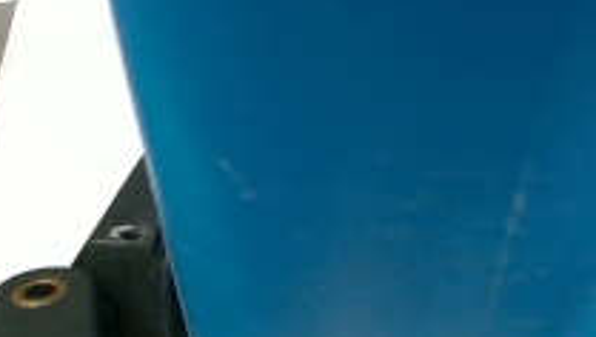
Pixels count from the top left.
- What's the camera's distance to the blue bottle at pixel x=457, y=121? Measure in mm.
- 43 mm
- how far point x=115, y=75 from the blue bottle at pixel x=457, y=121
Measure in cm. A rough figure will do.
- 32 cm
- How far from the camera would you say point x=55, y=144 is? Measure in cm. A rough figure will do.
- 30 cm
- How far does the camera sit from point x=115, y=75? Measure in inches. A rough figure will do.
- 13 in
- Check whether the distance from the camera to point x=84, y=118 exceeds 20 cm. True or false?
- true
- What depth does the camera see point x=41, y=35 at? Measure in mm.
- 369 mm
